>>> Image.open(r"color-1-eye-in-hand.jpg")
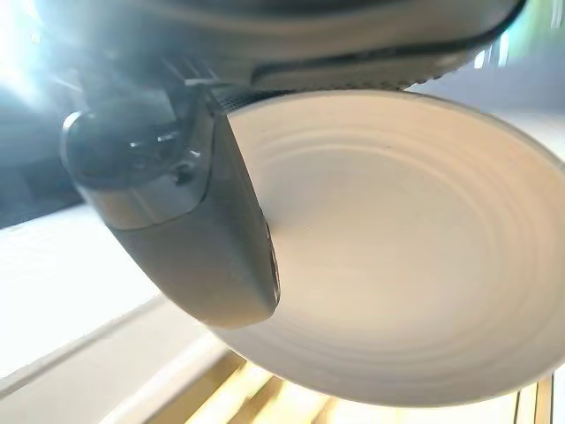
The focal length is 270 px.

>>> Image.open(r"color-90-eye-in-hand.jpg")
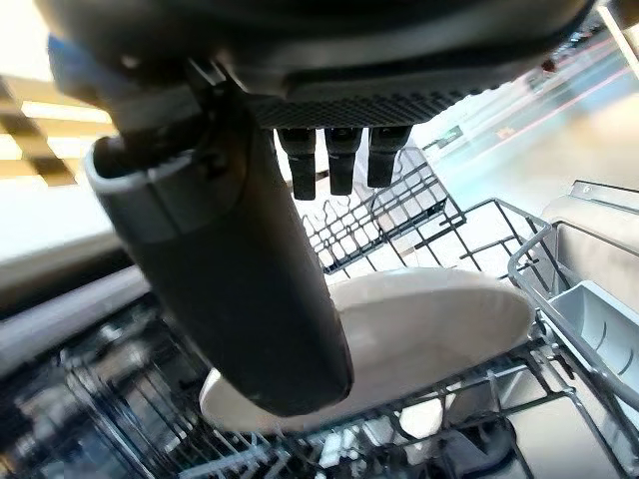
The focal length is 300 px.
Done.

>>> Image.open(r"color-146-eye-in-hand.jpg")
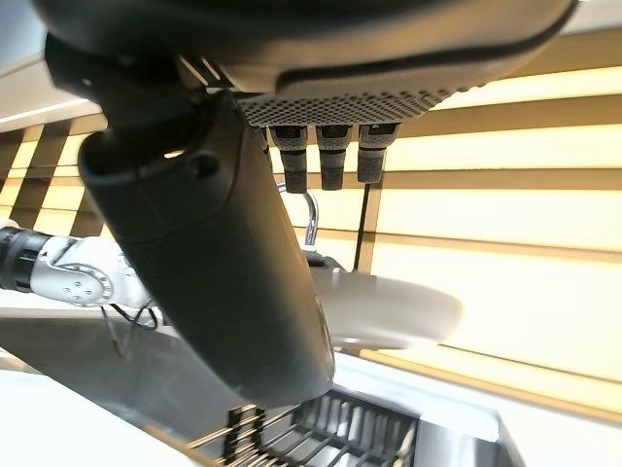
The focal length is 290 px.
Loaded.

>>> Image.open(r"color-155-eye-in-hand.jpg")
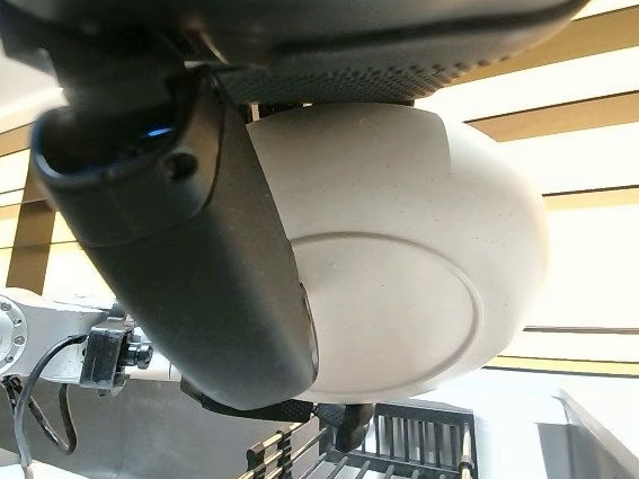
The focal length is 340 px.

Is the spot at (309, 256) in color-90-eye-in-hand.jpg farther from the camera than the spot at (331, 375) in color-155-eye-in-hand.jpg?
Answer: No.
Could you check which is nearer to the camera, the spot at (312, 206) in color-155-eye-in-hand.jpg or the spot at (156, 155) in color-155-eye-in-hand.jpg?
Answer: The spot at (156, 155) in color-155-eye-in-hand.jpg.
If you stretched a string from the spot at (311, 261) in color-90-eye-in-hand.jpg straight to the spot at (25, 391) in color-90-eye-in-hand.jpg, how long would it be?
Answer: 0.262 metres.
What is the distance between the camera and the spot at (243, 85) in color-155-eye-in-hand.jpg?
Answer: 0.069 metres.
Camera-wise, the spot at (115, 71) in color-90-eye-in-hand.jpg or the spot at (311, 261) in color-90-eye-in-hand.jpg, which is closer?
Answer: The spot at (115, 71) in color-90-eye-in-hand.jpg.
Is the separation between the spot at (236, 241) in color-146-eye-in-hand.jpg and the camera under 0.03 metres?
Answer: No.
